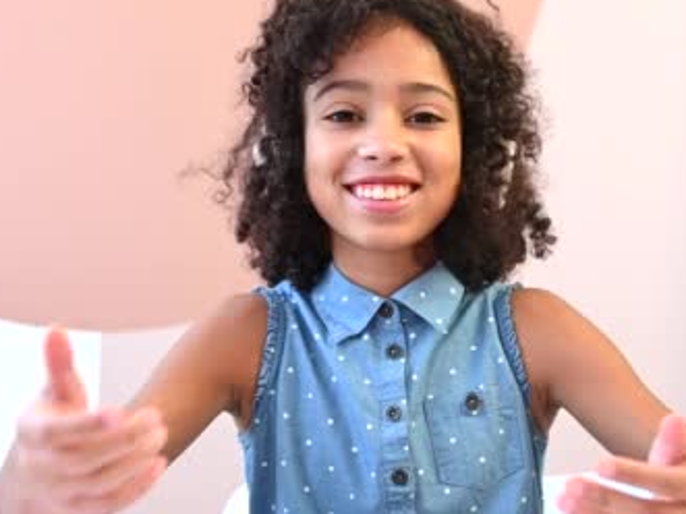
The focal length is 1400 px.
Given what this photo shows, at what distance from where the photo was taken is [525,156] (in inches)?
52.8

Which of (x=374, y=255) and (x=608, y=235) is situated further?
(x=608, y=235)

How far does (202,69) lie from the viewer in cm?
211

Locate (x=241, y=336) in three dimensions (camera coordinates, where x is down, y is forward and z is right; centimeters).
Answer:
(7, 116, -8)

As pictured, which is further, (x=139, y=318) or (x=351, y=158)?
(x=139, y=318)

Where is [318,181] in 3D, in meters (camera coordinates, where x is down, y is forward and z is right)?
(-0.06, 1.13, -0.02)

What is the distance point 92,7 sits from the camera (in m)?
2.15

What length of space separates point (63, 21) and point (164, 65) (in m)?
0.17

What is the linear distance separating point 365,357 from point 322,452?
85 millimetres

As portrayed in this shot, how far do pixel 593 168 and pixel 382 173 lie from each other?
40.2 inches

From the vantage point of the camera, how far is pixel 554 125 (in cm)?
206

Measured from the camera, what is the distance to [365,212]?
1.10m

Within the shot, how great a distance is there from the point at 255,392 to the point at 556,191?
0.98m

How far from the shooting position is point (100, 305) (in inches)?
80.4

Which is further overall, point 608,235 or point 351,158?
point 608,235

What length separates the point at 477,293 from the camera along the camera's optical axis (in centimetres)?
120

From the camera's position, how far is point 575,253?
2032 mm

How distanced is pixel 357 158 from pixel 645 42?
110 centimetres

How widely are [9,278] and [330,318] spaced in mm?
1046

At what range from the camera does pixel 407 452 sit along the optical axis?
3.60 feet

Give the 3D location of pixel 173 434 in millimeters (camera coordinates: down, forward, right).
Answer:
(142, 1117, -136)
